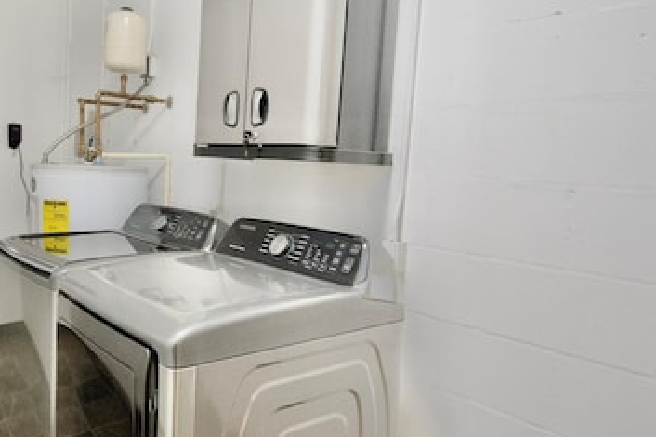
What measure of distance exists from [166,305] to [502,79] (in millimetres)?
959

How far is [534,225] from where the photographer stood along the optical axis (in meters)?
1.35

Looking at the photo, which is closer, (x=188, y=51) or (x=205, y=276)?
(x=205, y=276)

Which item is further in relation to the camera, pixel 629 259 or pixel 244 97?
pixel 244 97

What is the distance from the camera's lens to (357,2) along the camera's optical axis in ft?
4.81

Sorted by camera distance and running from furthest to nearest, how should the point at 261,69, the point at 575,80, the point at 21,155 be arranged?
the point at 21,155, the point at 261,69, the point at 575,80

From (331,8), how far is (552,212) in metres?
0.72

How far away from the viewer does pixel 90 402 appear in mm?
1247

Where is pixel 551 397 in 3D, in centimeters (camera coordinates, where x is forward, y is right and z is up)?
(132, 50, -41)

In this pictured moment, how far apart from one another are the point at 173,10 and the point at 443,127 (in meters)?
1.53

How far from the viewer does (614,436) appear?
124 cm

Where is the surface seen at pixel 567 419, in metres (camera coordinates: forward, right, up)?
(1.30, 0.52, -0.45)

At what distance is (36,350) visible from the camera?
1496mm

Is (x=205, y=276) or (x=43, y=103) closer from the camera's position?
(x=205, y=276)

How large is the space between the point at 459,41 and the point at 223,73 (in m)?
0.68

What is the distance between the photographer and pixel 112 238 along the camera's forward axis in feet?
6.67

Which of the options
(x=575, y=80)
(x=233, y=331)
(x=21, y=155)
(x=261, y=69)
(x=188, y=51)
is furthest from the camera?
(x=21, y=155)

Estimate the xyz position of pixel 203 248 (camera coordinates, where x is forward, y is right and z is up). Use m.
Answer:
(1.92, -0.46, -0.11)

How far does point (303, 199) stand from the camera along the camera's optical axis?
1837mm

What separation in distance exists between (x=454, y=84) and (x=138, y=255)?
3.42 feet

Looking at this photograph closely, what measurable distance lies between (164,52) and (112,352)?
5.73 feet

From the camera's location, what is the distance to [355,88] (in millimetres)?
1498

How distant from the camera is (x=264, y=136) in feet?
5.06
